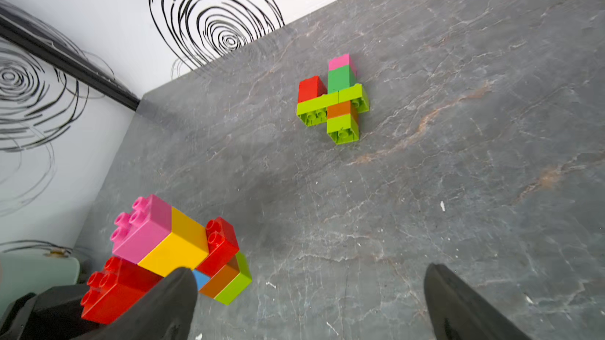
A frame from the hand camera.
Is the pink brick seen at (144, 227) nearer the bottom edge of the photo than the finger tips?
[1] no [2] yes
1
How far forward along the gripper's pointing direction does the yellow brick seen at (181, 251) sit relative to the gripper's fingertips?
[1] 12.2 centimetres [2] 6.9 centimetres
2
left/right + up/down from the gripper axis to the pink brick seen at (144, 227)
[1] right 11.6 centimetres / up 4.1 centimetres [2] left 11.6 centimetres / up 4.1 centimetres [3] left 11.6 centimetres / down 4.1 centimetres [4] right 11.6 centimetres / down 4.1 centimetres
3
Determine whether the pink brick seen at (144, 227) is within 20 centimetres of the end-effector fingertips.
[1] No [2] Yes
2
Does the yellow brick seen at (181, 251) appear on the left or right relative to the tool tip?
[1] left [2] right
1
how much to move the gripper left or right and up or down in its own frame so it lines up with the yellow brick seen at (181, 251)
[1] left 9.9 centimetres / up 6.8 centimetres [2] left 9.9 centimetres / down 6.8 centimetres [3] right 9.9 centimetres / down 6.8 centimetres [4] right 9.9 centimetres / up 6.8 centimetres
2
